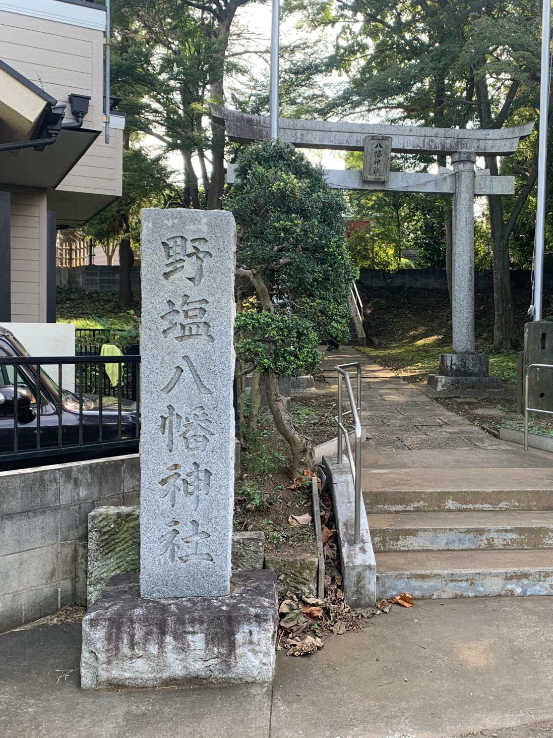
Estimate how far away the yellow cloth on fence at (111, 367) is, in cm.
602.7
